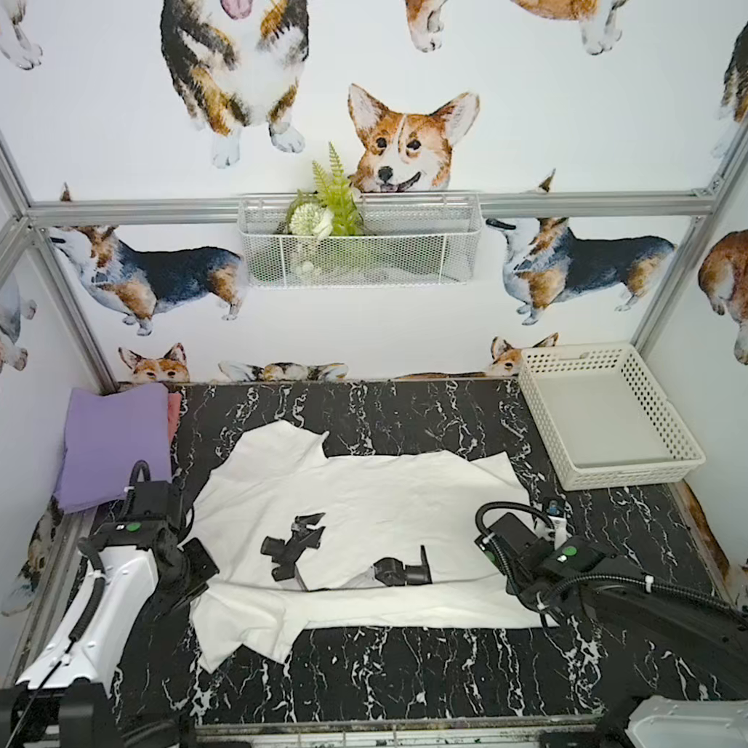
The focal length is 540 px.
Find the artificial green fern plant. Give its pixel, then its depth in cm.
(323, 229), 82.7 cm
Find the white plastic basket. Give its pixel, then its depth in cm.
(586, 395), 122.8 cm
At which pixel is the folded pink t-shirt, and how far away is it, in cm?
(174, 400), 118.2 cm
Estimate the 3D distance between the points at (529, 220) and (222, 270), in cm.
58.4
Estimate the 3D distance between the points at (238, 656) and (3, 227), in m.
0.80
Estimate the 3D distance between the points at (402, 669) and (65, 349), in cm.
90.7
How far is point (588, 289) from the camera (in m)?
1.11
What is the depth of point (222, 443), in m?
1.14
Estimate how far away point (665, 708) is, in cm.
62.7
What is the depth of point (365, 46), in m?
0.79
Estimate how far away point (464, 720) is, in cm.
80.7
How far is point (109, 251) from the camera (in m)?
1.01
